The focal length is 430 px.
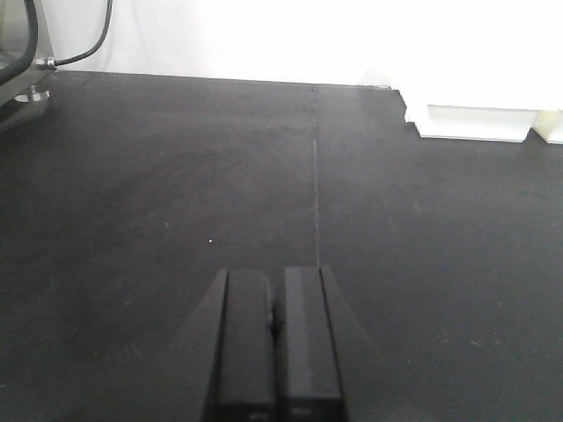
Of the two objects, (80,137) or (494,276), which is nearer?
(494,276)

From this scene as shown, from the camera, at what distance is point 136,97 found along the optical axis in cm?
65.4

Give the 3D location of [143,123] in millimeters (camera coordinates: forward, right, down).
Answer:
(575, -170, -91)

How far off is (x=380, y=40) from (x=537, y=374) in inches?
21.90

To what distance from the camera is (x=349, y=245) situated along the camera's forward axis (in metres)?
0.371

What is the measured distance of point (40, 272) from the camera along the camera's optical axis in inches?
13.17

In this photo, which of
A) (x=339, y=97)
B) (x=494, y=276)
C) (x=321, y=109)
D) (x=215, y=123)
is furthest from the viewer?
(x=339, y=97)

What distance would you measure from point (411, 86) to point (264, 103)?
209 mm

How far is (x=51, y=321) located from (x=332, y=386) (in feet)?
0.916

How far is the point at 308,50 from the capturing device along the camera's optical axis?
0.716 metres

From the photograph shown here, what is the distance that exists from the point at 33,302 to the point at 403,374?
10.02 inches

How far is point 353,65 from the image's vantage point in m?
0.723

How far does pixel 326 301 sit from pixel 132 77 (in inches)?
28.15

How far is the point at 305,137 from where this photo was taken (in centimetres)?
55.2

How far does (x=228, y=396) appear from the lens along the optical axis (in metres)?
0.072

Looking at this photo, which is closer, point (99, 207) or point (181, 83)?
point (99, 207)

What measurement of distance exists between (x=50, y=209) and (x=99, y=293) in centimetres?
13.2

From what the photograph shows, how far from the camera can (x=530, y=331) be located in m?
0.302

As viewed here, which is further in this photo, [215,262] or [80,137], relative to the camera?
[80,137]

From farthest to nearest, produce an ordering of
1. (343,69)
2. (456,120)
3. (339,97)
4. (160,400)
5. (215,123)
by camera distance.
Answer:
(343,69) → (339,97) → (215,123) → (456,120) → (160,400)

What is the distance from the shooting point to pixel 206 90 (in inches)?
27.06

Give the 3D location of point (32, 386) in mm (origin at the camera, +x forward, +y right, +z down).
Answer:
(254, -140, 113)

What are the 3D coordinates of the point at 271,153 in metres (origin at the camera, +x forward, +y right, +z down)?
(0.511, -0.001, -0.046)
